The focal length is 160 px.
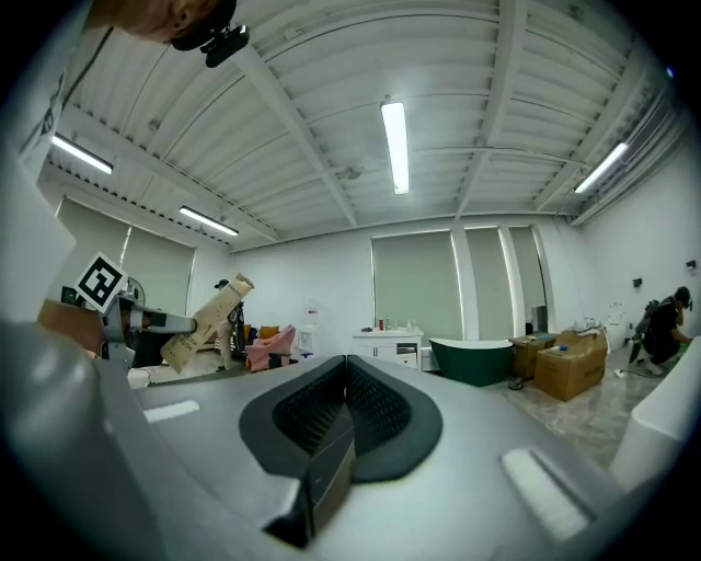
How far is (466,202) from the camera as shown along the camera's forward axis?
6.832 ft

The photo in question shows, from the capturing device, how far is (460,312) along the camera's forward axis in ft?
7.961

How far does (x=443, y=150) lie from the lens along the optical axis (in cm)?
128.8

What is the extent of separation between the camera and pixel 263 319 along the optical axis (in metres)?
3.431

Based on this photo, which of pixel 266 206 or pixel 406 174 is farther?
pixel 266 206

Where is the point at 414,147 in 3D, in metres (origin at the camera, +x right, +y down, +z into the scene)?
(0.768, -1.463, 1.523)

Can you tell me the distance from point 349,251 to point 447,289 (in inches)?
75.14

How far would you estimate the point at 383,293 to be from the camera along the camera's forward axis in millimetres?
2862

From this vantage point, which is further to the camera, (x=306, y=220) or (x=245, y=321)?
(x=245, y=321)

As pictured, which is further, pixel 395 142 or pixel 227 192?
pixel 227 192

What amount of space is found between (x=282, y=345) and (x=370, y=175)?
2617mm

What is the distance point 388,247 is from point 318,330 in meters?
1.994

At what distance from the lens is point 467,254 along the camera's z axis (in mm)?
2487

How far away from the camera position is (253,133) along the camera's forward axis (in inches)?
49.48

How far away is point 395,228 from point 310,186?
1732mm

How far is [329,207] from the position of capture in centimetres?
271.2

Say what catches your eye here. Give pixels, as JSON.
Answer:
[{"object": "carton", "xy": [209, 318]}]

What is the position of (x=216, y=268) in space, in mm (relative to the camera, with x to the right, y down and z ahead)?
(-3527, -197, 3807)
